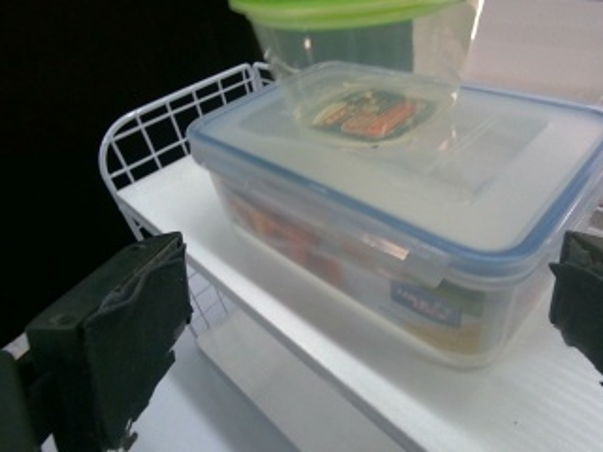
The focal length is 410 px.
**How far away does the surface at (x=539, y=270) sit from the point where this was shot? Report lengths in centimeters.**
13.0 centimeters

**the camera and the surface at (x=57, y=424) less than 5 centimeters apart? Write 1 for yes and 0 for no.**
0

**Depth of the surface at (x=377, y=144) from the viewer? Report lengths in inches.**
7.0 inches

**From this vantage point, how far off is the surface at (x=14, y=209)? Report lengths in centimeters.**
107.5 centimeters

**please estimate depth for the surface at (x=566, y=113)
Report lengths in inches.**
7.0 inches

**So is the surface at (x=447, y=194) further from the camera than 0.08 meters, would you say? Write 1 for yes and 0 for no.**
1

